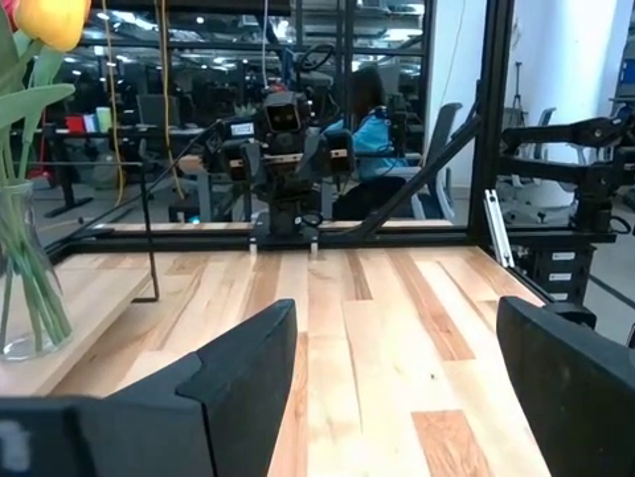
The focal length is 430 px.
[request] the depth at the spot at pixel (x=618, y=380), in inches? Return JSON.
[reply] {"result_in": 2.3}
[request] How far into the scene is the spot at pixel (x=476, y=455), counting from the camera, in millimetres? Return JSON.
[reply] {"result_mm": 313}
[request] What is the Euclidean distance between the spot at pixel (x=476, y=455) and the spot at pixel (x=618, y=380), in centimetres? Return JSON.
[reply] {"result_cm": 30.1}
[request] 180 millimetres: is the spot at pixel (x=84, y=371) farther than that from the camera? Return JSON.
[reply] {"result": true}
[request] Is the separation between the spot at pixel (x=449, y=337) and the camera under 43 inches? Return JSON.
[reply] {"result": true}
